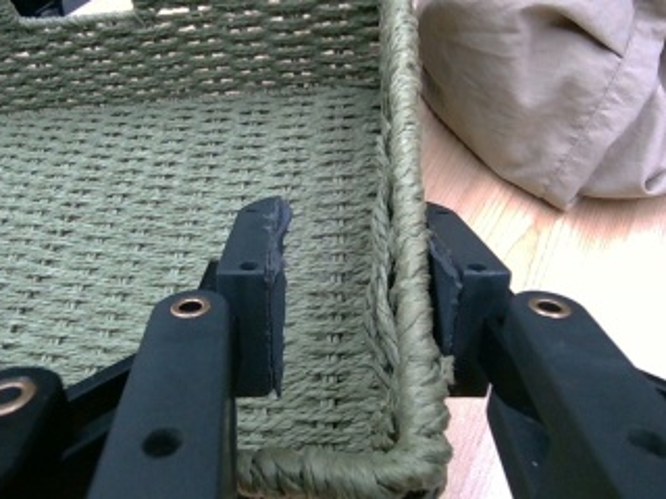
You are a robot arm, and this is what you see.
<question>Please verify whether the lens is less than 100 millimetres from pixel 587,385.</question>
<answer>yes</answer>
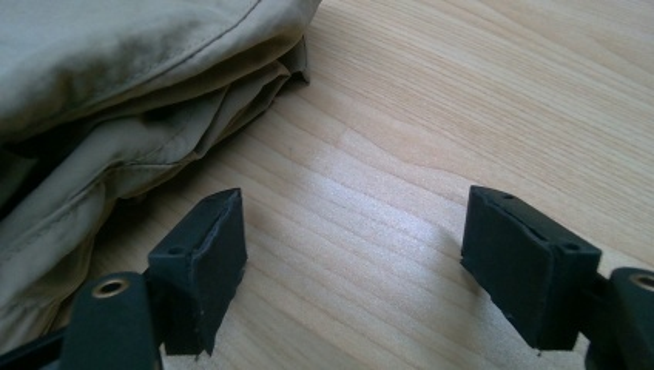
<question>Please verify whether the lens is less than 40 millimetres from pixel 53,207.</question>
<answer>no</answer>
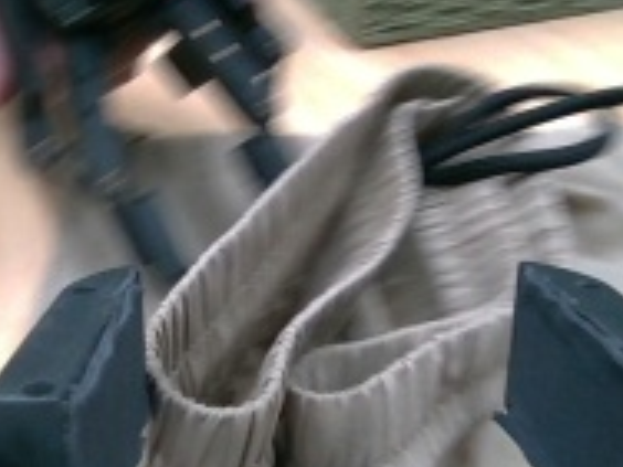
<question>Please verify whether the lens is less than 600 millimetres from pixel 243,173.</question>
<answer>yes</answer>
